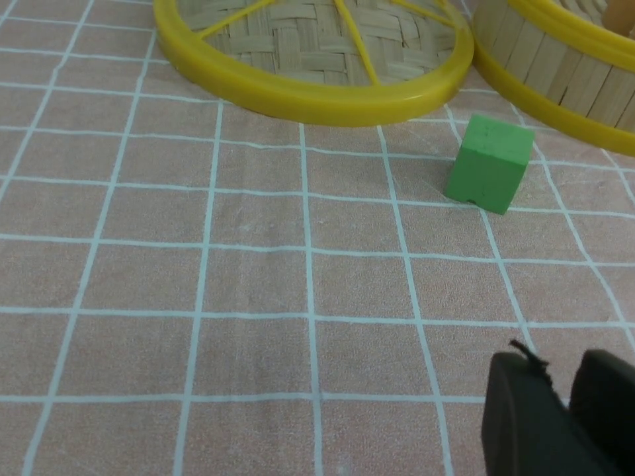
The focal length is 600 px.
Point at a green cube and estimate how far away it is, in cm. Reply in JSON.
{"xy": [489, 162], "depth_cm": 29.9}
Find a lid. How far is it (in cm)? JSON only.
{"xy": [317, 106], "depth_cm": 33.7}
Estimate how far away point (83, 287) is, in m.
0.243
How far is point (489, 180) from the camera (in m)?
0.304
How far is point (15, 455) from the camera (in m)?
0.192
